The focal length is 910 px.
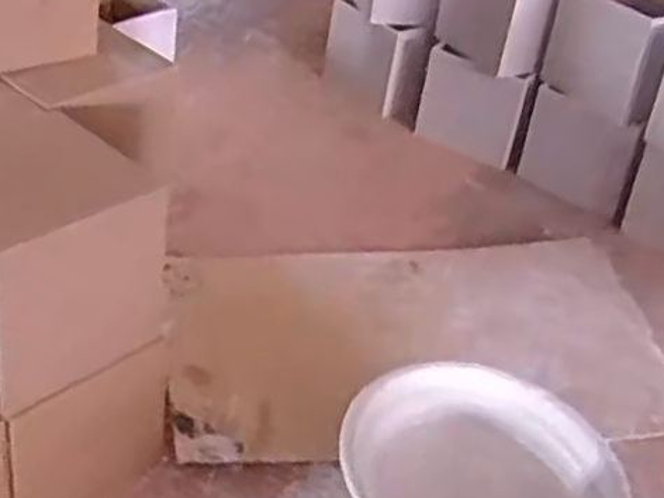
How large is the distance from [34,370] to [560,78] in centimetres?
62.5

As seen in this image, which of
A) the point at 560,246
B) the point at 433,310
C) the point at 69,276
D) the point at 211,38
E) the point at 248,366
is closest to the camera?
the point at 69,276

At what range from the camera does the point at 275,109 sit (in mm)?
1047

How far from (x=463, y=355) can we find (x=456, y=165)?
303mm

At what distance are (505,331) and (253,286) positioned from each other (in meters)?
0.212

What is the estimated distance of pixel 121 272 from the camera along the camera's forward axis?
51.4 centimetres

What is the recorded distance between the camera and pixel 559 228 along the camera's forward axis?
35.89 inches

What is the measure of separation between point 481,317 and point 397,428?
0.201m

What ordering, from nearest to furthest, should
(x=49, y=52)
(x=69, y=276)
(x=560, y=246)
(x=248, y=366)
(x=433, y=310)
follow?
(x=69, y=276) → (x=49, y=52) → (x=248, y=366) → (x=433, y=310) → (x=560, y=246)

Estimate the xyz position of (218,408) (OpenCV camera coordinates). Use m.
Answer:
(-0.081, 0.112, 0.653)

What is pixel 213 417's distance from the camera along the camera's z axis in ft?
2.114

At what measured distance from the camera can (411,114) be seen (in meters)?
1.032

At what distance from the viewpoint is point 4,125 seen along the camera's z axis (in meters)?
0.541

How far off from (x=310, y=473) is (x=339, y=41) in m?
0.590

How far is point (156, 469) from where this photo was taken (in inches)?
24.32

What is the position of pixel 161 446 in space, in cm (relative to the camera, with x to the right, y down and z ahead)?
(-11.6, 13.2, 62.3)

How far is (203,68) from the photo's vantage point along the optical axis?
3.535 feet

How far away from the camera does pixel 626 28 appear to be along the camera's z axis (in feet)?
2.769

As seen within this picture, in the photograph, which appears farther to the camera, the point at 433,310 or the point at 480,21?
the point at 480,21

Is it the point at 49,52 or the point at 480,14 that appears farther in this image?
the point at 480,14

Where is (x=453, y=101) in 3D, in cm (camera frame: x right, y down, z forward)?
(13.3, -16.3, 100.0)

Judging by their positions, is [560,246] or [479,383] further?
[560,246]

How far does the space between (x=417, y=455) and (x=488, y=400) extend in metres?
0.074
